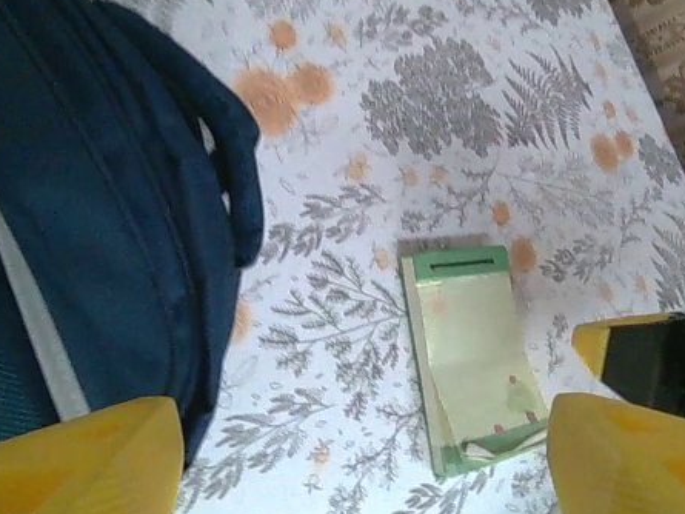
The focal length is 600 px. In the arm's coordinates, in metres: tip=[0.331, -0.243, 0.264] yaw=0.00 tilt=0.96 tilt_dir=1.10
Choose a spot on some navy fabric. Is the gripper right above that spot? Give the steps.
Navy fabric: at (80, 102)
Where the gripper would land: (87, 429)
Error right in the picture ~ -0.036 m
Error up in the picture ~ 0.120 m
Picture right, in the arm's axes = (cos(yaw), sin(yaw)) = (cos(0.00), sin(0.00)) = (1.000, 0.000)
Picture up, in the arm's axes = (-sin(yaw), cos(yaw)) = (0.000, 1.000)
Move = error right * picture right + error up * picture up = -0.036 * (1.000, 0.000) + 0.120 * (0.000, 1.000) = (-0.036, 0.120) m
New position = tip + move = (0.331, -0.243) + (-0.036, 0.120) = (0.295, -0.123) m
Distance to move = sqrt((-0.036)**2 + 0.120**2) = 0.125 m
Lined up (within 0.02 m)? 0.125 >= 0.02, so no
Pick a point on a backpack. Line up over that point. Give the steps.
Backpack: at (50, 210)
Where the gripper would land: (87, 429)
Error right in the picture ~ -0.039 m
Error up in the picture ~ 0.076 m
Picture right, in the arm's axes = (cos(yaw), sin(yaw)) = (cos(0.00), sin(0.00)) = (1.000, 0.000)
Picture up, in the arm's axes = (-sin(yaw), cos(yaw)) = (0.000, 1.000)
Move = error right * picture right + error up * picture up = -0.039 * (1.000, 0.000) + 0.076 * (0.000, 1.000) = (-0.039, 0.076) m
New position = tip + move = (0.331, -0.243) + (-0.039, 0.076) = (0.292, -0.167) m
Distance to move = sqrt((-0.039)**2 + 0.076**2) = 0.085 m
Lined up before moving (within 0.02 m)? 0.085 >= 0.02, so no
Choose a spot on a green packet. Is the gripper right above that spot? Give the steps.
Green packet: at (484, 405)
Where the gripper would land: (87, 429)
Error right in the picture ~ 0.239 m
Error up in the picture ~ 0.014 m
Picture right, in the arm's axes = (cos(yaw), sin(yaw)) = (cos(0.00), sin(0.00)) = (1.000, 0.000)
Picture up, in the arm's axes = (-sin(yaw), cos(yaw)) = (0.000, 1.000)
Move = error right * picture right + error up * picture up = 0.239 * (1.000, 0.000) + 0.014 * (0.000, 1.000) = (0.239, 0.014) m
New position = tip + move = (0.331, -0.243) + (0.239, 0.014) = (0.570, -0.229) m
Distance to move = sqrt(0.239**2 + 0.014**2) = 0.239 m
Lined up (within 0.02 m)? 0.239 >= 0.02, so no
